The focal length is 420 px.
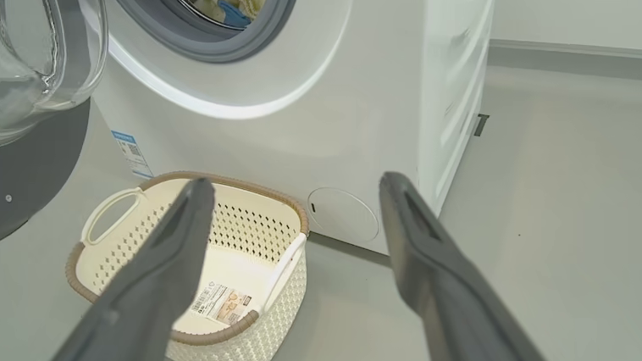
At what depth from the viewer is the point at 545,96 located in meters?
0.873

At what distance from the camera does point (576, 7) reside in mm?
812

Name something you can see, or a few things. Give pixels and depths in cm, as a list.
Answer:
- machine (401, 85): 40.2 cm

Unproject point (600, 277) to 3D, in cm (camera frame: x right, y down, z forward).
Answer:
(35.6, 12.2, 56.0)

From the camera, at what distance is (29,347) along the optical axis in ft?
1.894

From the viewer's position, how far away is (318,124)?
19.14 inches

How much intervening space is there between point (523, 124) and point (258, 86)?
21.82 inches

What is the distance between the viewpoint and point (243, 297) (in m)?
0.592

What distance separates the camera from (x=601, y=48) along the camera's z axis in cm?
85.1

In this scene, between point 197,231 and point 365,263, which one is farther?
point 365,263

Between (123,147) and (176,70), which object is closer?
(176,70)

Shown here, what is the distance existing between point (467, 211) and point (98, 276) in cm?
53.5

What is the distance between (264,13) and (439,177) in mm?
322

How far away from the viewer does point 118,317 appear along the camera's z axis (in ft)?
0.214

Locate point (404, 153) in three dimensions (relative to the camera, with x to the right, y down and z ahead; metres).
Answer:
(0.091, -0.030, 0.459)

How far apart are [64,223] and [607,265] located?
875 mm

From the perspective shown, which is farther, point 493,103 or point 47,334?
point 493,103

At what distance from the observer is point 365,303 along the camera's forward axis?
572 mm
